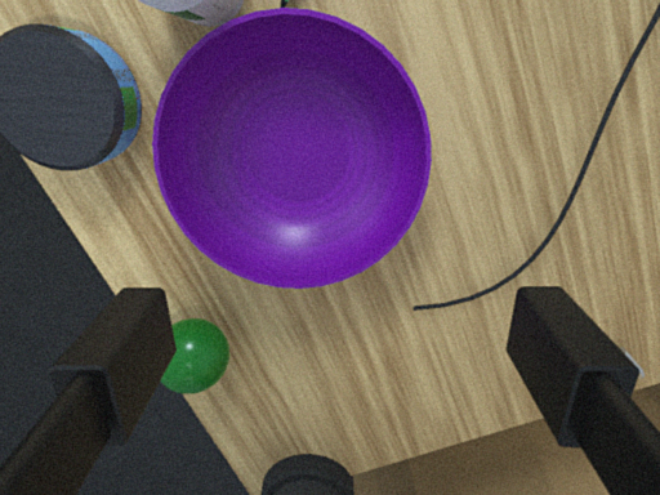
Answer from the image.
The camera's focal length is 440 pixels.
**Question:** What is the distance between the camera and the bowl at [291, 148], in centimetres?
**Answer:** 30.2 centimetres, roughly.

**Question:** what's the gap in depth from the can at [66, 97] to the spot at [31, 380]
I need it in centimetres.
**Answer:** 107.2 centimetres behind.

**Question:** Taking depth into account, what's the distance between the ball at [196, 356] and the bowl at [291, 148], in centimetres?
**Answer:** It's about 16.2 centimetres.

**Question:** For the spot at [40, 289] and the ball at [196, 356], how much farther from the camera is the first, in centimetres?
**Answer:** Something like 90.5 centimetres.

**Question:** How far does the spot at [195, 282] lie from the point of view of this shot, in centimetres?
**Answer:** Maybe 34.5 centimetres.

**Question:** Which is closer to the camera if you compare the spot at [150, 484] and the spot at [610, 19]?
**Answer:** Going with the spot at [610, 19].

